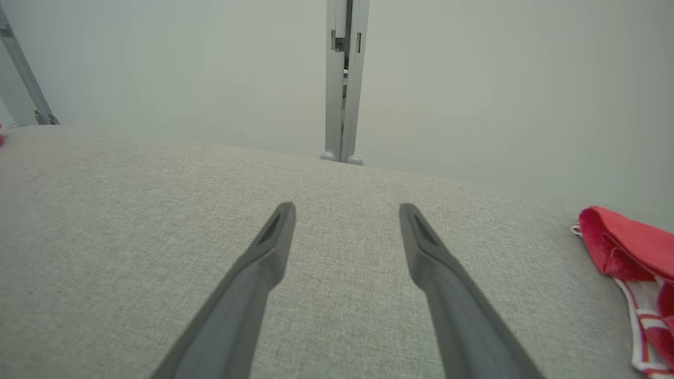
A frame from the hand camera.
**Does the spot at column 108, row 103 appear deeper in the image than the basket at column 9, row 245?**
This photo doesn't show any basket.

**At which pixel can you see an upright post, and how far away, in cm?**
column 335, row 91, 57cm

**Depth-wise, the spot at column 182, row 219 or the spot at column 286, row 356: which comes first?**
the spot at column 286, row 356

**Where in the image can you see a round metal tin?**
The camera can't see the round metal tin from here.

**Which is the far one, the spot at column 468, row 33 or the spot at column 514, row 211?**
the spot at column 468, row 33

